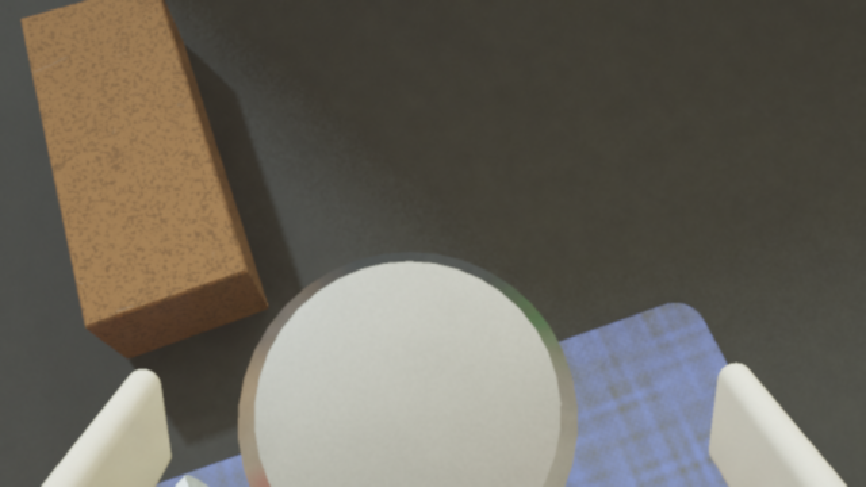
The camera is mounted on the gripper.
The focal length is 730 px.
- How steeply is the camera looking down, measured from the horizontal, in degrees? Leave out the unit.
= 65
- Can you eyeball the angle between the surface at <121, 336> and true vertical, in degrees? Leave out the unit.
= 0
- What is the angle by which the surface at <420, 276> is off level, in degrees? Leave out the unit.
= 0
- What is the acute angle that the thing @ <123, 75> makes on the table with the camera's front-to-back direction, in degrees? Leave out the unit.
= 23
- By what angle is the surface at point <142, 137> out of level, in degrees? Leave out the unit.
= 0
